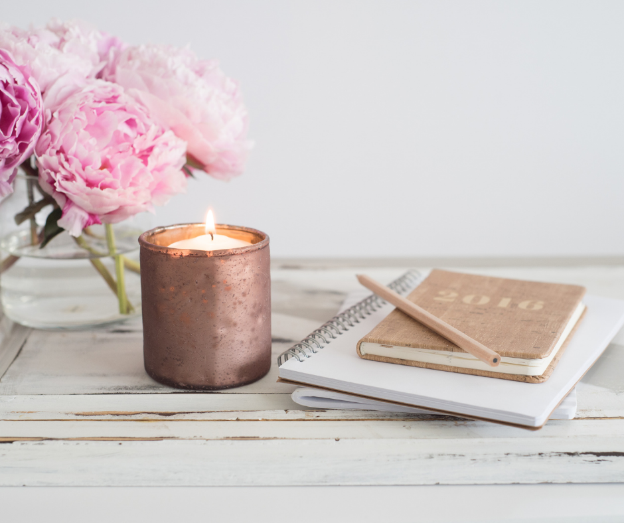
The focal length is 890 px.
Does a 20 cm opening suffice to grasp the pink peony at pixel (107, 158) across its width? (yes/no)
Yes.
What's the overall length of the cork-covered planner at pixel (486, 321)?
14.1 cm.
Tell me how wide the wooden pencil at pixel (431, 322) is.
0.8 cm.
